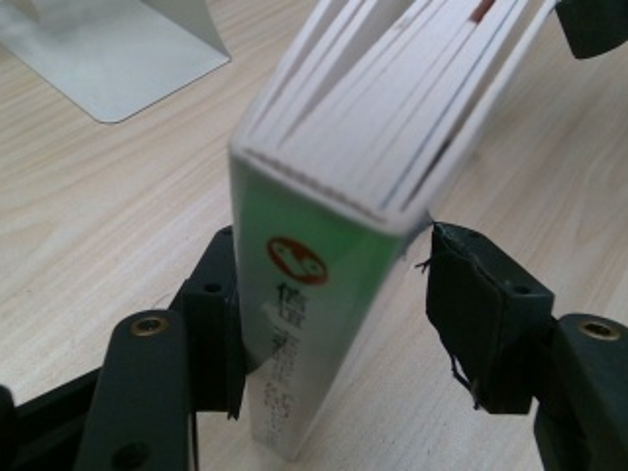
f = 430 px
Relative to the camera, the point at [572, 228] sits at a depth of 21 cm.
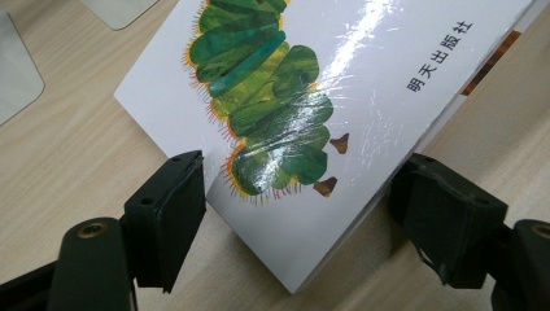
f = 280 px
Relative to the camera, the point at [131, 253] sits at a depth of 7 cm.
